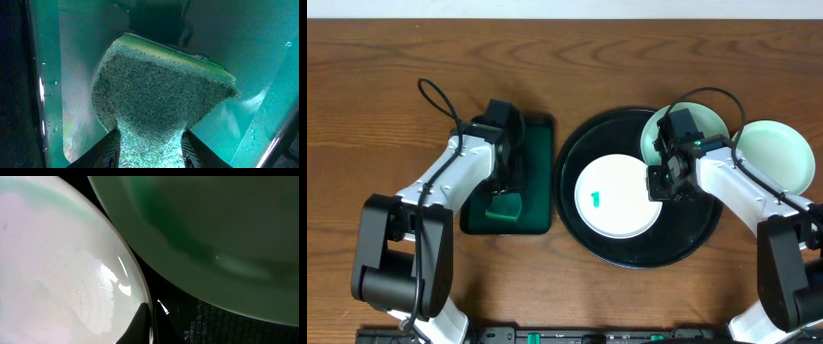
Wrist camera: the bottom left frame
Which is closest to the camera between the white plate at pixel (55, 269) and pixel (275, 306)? pixel (275, 306)
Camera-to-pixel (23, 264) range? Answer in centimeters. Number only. 10.5
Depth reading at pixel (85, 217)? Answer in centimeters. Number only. 8.6
